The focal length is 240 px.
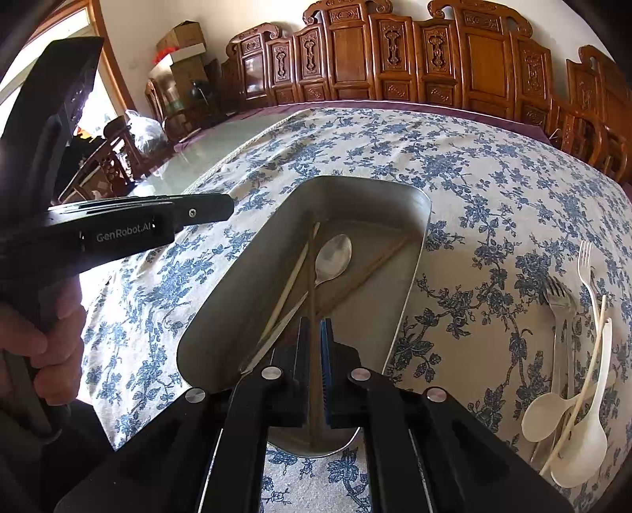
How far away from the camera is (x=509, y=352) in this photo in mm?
131

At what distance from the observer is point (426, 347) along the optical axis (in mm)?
155

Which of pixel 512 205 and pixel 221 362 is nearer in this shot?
pixel 221 362

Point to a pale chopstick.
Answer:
(588, 380)

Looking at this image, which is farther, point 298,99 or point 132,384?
point 298,99

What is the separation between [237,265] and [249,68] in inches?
70.24

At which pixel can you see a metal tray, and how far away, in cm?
[418,220], 20.0 cm

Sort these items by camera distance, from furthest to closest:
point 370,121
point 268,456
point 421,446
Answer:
point 370,121, point 268,456, point 421,446

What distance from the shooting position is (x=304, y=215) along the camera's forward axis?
0.239 meters

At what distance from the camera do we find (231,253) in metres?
0.264

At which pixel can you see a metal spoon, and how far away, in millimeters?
(334, 257), 212 millimeters

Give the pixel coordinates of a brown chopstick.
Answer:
(311, 276)

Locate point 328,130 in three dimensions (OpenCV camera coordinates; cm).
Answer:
(2.9, -29.1, 46.1)

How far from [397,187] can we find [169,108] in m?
1.963

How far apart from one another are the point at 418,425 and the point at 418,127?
0.515 m

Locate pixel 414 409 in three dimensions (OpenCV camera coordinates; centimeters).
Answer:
(3.3, 4.8, 6.6)

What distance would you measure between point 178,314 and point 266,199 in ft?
0.620

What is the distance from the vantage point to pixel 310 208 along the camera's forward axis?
0.796 ft

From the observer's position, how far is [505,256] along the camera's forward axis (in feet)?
0.602

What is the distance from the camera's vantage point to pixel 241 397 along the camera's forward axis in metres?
0.066

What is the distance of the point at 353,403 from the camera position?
0.069 m
